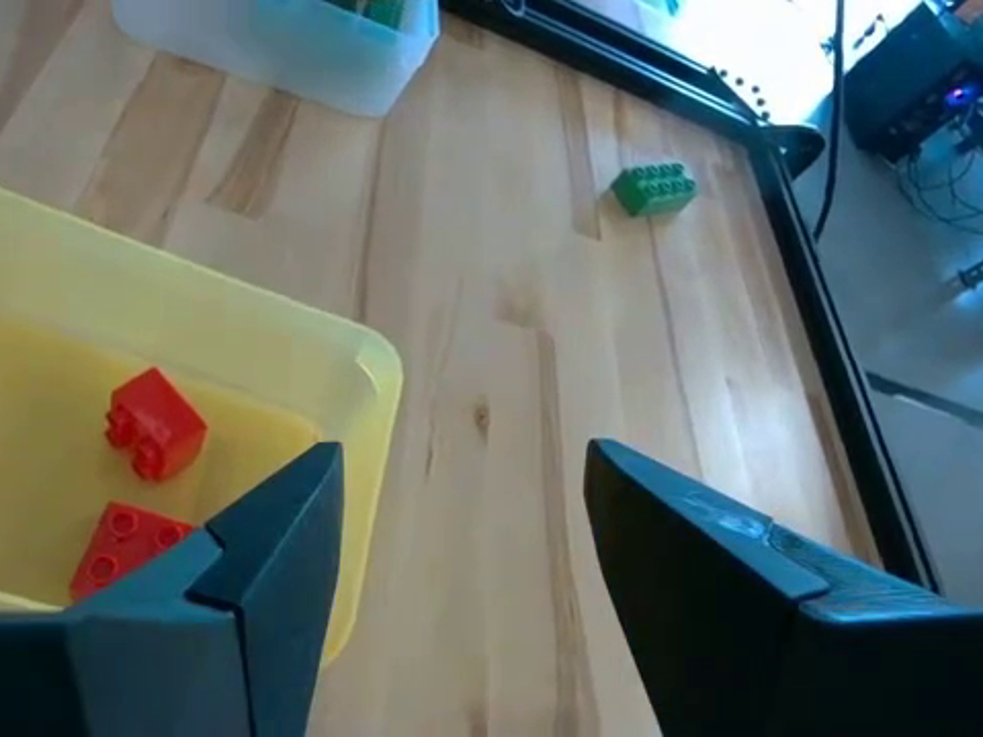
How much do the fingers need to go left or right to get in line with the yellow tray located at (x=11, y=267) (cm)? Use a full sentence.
The side offset from the fingertips to the yellow tray located at (x=11, y=267) works out to 16.3 cm left.
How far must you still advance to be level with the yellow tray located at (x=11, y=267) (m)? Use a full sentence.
To be level with the yellow tray located at (x=11, y=267), the gripper must still advance 0.150 m.
